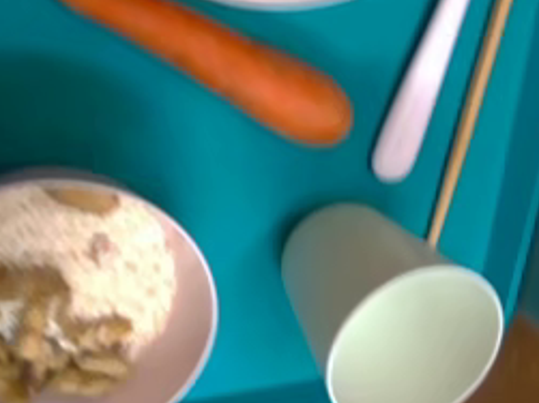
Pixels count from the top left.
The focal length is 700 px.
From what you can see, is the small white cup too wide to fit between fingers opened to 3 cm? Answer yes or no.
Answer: Yes.
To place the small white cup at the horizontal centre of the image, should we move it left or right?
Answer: Left.
